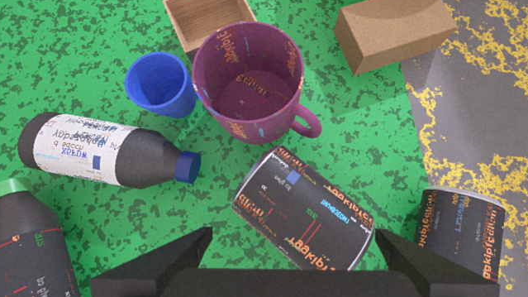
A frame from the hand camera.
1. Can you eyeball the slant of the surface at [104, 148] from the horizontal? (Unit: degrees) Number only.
1
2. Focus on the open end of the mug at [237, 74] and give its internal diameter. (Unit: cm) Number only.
9
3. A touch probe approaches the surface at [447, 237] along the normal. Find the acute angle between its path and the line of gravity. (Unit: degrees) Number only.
40
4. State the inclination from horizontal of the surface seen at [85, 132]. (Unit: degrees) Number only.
23
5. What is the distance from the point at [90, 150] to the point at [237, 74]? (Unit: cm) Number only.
16
